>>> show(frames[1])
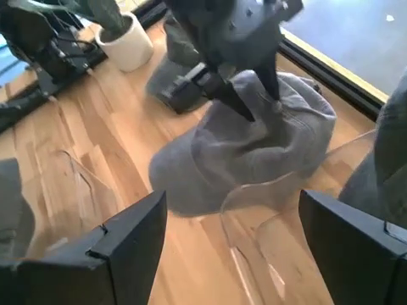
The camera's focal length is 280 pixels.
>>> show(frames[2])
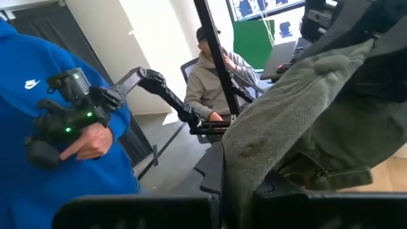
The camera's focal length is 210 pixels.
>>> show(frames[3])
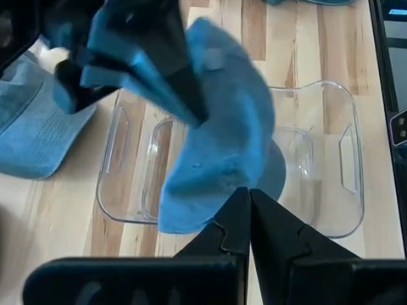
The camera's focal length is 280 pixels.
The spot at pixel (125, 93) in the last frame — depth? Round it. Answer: 43 centimeters
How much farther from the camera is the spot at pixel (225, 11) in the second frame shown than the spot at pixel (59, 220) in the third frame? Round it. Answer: 316 centimeters
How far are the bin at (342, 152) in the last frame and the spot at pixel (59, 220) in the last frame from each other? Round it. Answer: 39 centimeters
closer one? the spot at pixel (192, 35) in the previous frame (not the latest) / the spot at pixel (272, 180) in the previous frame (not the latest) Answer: The spot at pixel (272, 180) in the previous frame (not the latest)
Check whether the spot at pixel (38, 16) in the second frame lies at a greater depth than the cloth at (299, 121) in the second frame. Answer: Yes
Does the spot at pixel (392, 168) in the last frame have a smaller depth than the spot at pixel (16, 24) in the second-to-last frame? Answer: Yes
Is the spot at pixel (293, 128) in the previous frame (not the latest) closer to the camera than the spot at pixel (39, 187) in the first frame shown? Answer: Yes
